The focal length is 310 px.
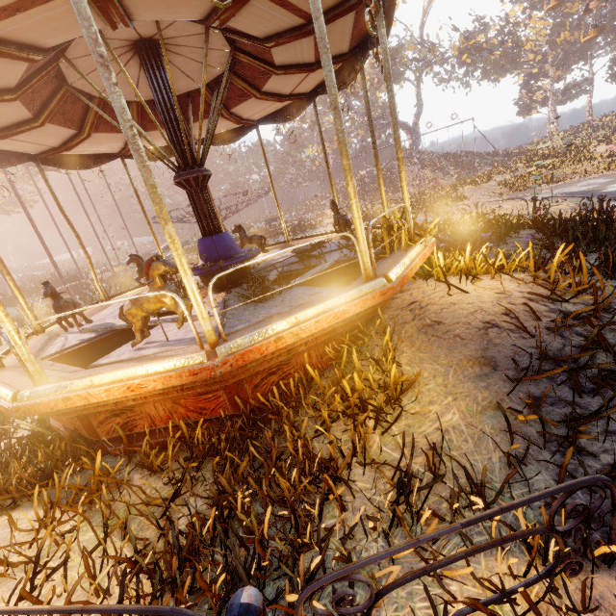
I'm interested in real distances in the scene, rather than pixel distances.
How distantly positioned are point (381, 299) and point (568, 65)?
77.0 metres

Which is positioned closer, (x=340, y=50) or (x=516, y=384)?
(x=516, y=384)

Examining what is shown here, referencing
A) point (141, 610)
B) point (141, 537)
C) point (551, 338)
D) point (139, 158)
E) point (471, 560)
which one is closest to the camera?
point (141, 610)

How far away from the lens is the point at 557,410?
2420 millimetres

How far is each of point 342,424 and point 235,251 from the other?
4196mm

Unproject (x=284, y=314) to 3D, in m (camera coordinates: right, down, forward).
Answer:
(-0.26, 0.07, 3.41)

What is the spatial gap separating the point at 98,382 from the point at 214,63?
6042 mm

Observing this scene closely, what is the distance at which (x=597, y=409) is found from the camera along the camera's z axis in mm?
2234

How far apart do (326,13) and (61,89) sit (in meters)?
4.36

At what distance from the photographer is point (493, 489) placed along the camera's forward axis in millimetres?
2062

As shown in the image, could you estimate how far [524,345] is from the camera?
2.92 metres

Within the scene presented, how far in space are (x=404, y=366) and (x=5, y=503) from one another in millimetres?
5005

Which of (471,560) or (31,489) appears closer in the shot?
(471,560)

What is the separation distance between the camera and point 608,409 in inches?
78.6

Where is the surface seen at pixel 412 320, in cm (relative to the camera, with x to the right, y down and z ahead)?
(126, 14, 371)

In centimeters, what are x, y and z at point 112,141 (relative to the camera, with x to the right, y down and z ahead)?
(-441, -374, 693)

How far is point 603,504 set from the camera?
187 cm

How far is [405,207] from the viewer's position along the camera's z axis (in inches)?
194

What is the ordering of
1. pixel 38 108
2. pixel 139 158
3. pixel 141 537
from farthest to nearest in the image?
pixel 38 108 > pixel 141 537 > pixel 139 158

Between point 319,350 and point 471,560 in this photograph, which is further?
point 319,350

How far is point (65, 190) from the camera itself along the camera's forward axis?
61.2 meters

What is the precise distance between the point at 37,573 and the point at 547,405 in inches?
163

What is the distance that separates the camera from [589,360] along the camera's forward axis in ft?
7.91
